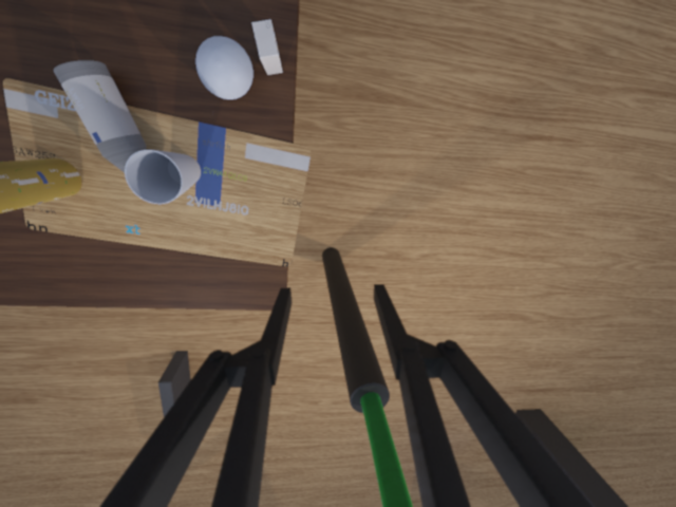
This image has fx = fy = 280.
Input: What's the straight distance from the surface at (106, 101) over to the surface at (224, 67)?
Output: around 6 in
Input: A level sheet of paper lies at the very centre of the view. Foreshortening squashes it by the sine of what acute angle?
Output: around 67 degrees
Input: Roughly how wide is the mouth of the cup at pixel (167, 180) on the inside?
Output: around 2 in
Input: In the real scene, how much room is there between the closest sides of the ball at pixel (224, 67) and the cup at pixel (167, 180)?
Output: around 4 in
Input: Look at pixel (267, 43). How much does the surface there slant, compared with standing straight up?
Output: around 90 degrees
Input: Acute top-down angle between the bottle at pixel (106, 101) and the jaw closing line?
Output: around 76 degrees
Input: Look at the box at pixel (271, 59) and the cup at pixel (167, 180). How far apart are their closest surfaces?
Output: around 6 in
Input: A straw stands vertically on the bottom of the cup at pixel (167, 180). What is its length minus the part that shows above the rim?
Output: around 4 in
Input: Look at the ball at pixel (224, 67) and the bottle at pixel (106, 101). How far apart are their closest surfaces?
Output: around 4 in
